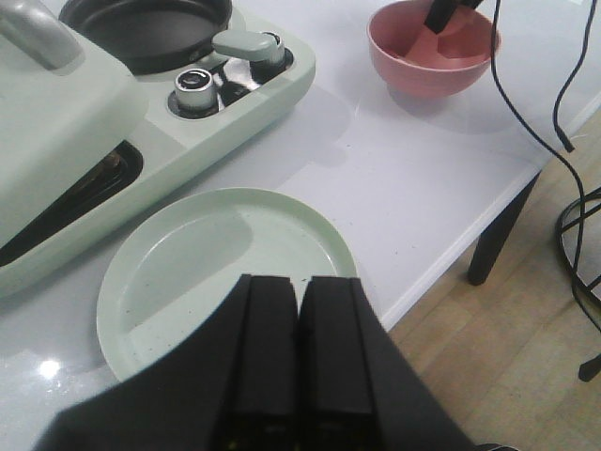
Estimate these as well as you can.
which one closer to camera, the surface at 395,377 or the green plate at pixel 215,254?
surface at 395,377

Does the surface at 162,280 or the surface at 236,24 sit farther from the camera?
surface at 236,24

Identify whichever of the surface at 281,110 and the surface at 418,274 lies farther from the camera.
surface at 281,110

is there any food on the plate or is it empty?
the plate is empty.

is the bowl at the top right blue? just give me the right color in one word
pink

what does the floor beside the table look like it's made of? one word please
wood

